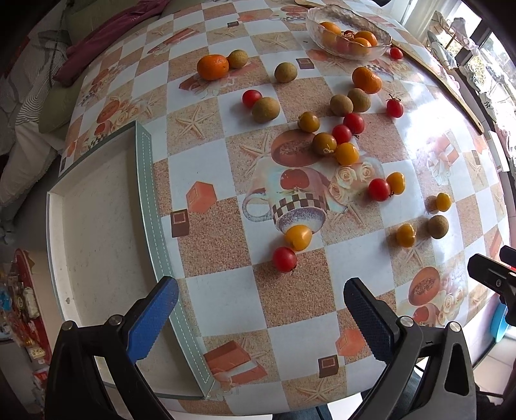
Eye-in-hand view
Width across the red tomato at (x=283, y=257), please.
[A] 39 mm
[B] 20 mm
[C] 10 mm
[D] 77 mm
[B]
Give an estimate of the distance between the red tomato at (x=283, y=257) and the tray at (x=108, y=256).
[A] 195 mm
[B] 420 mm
[A]
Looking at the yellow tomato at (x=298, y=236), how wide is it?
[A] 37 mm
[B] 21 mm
[B]
